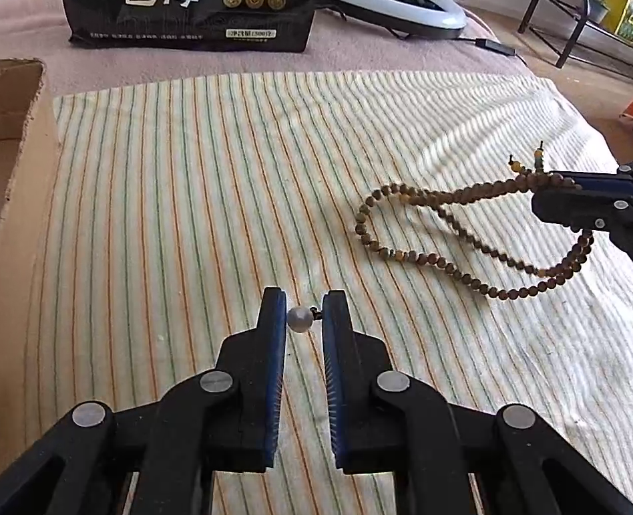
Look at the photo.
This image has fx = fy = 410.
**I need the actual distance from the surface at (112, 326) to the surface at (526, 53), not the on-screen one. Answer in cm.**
186 cm

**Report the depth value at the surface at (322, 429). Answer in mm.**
174 mm

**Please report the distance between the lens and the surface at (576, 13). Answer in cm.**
137 cm

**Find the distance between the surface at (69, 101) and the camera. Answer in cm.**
25 cm

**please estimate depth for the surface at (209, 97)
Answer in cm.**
28 cm

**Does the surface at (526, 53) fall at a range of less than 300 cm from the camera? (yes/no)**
Yes

